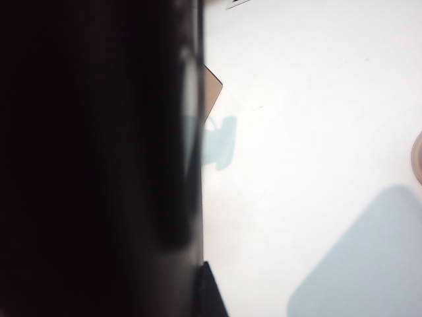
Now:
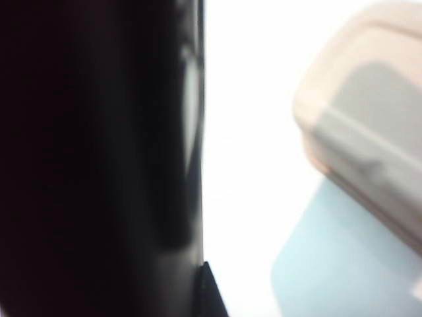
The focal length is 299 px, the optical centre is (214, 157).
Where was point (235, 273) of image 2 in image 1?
[297, 239]
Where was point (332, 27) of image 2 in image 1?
out of view
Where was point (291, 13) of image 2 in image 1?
out of view
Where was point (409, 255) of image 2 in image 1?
out of view
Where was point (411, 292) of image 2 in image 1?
out of view
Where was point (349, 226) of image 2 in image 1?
out of view
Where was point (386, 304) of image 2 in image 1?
out of view
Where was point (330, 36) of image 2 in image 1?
out of view
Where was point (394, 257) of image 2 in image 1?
out of view
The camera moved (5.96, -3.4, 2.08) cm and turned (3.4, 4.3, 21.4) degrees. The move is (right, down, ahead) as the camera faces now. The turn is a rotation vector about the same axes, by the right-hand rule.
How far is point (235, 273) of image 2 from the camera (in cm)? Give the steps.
In image 1: (297, 239)
Lens distortion: small
Without the rotation = (297, 239) rotated by (-3.4, -4.3, -21.4) degrees = (302, 224)
Shift in x = 302 − 235 = 67 px
Pixels from centre = 302 − 214 = 88 px
Depth = (focal length × move right − pixels from centre × move ahead) ÷ shift = (299 × 5.96 − 88 × 2.08) ÷ 67 = (1782.04 − 183.04) ÷ 67 = 1599 ÷ 67 = 23.9 cm
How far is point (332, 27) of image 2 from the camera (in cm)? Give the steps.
In image 1: out of view, so can't triangulate
Estimated depth ≈ 24.8 cm
